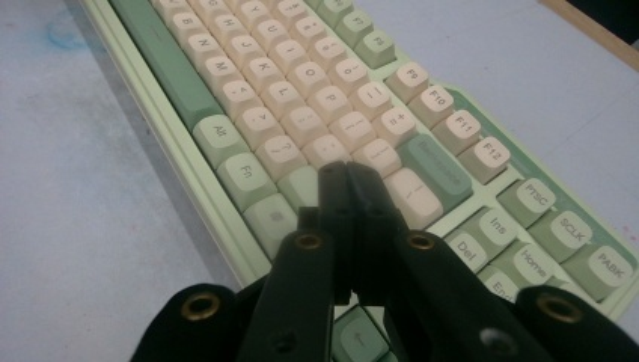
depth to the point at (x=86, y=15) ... 202 mm
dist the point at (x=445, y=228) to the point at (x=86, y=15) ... 242 mm
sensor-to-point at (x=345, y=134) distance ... 154 mm
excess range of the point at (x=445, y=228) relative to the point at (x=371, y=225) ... 63 mm
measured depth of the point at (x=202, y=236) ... 146 mm
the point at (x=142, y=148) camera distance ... 163 mm
